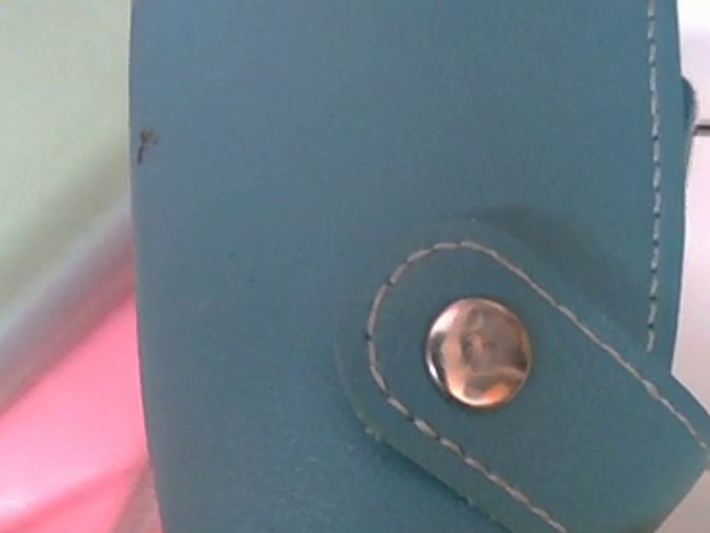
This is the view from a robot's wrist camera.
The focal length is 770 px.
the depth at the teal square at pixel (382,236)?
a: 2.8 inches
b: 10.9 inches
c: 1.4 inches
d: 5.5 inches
a
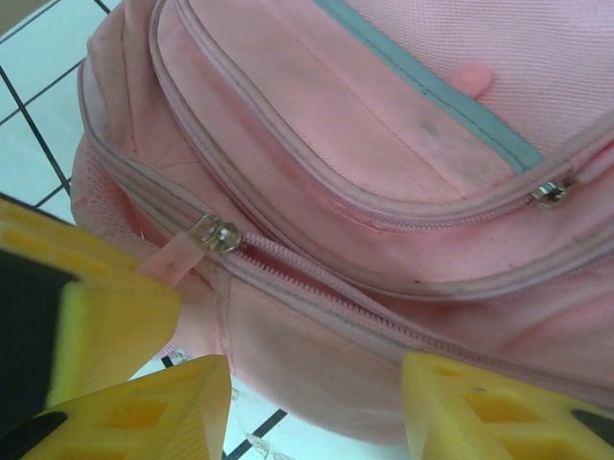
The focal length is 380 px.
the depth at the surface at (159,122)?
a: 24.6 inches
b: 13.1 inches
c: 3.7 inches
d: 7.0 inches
d
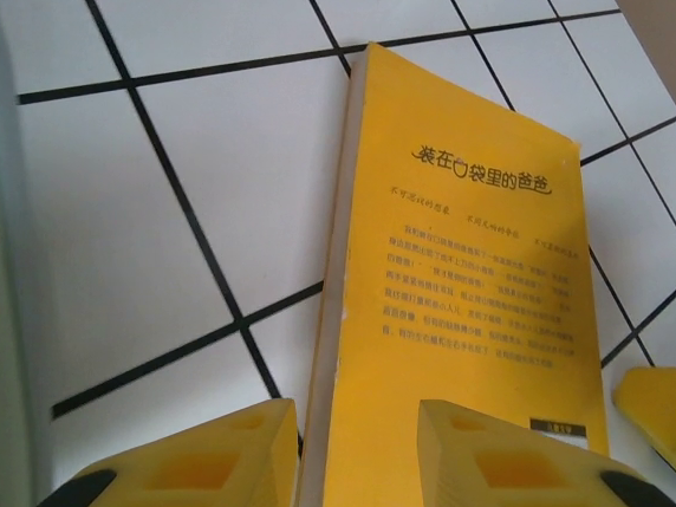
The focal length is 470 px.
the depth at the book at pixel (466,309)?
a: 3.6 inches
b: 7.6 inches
b
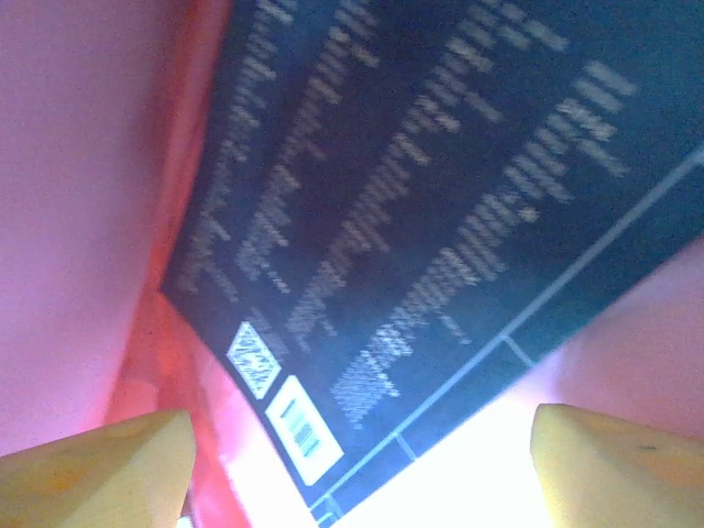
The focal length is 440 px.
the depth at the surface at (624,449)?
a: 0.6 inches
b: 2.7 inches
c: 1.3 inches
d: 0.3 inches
b
